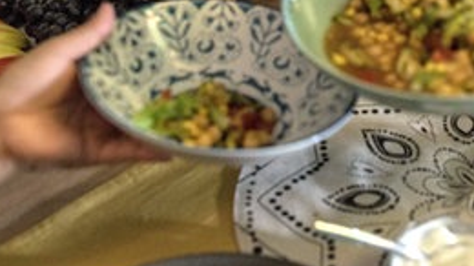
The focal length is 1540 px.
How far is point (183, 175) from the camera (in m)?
1.282
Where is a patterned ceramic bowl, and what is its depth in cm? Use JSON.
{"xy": [221, 59], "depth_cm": 124.8}
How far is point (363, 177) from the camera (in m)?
1.274
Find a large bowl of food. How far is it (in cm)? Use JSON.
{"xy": [458, 11], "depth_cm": 114.8}
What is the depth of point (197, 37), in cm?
124.6
